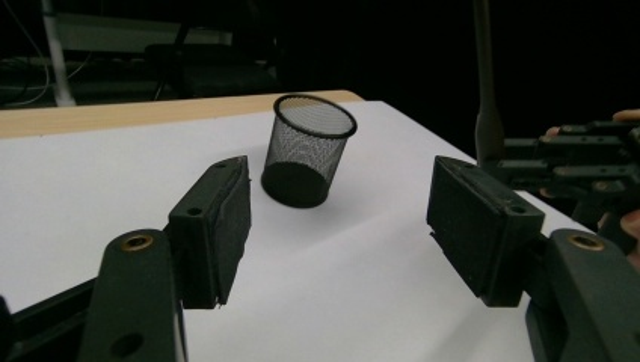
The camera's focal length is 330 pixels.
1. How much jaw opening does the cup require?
about 74 mm
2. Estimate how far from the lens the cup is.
about 344 mm
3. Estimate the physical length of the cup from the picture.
about 128 mm
